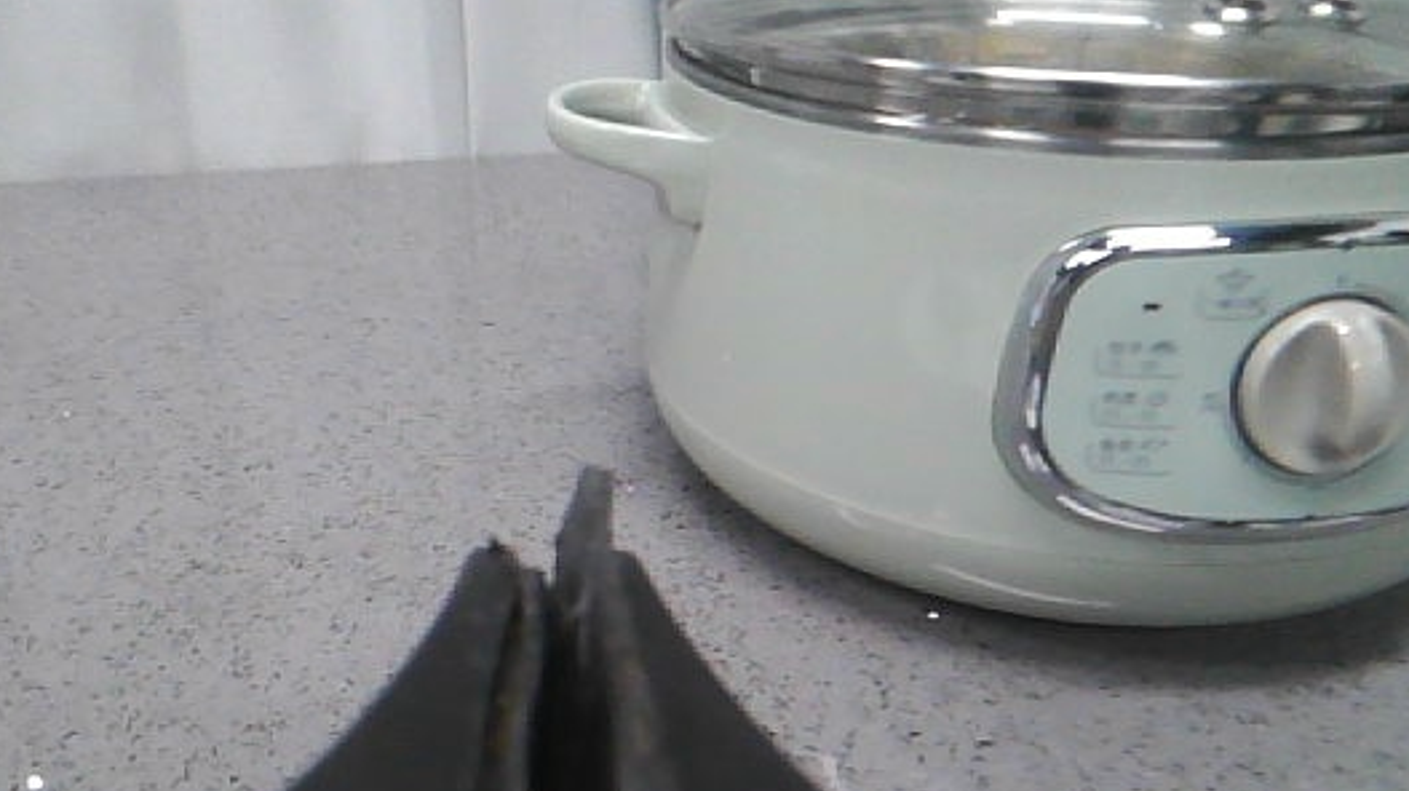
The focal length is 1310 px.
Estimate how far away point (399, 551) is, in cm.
38.0
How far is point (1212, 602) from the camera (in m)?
0.31
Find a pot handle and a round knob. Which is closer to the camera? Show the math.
Pot handle: at (584, 121), depth: about 35.0 cm
Round knob: at (1327, 391), depth: about 27.4 cm
Compare the depths: 27.4 < 35.0
Answer: round knob
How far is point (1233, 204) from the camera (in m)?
0.27
